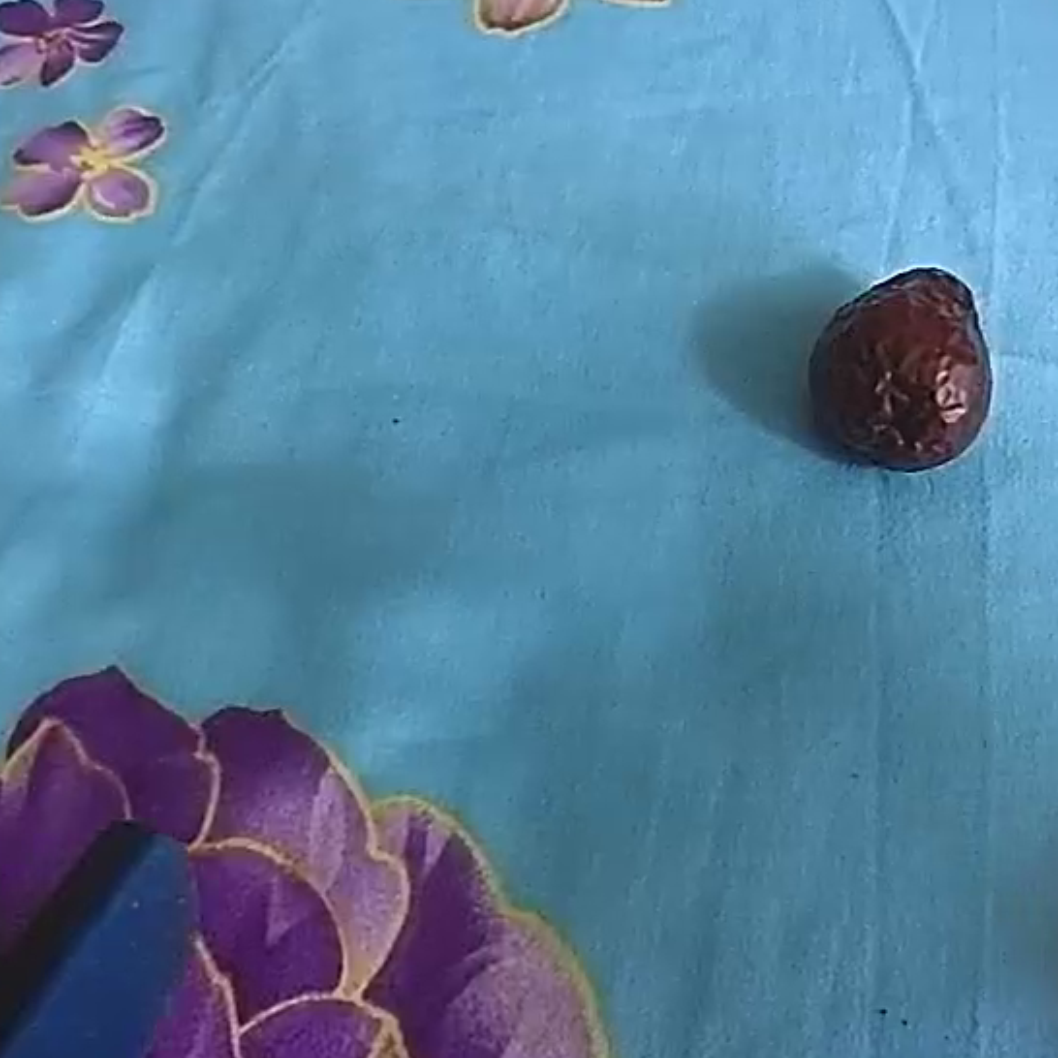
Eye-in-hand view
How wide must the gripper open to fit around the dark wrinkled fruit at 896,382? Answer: Probably around 3.4 centimeters.
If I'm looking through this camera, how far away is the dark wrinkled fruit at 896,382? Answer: That's 20.8 centimeters.
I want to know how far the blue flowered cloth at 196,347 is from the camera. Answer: It's about 22.1 centimeters away.
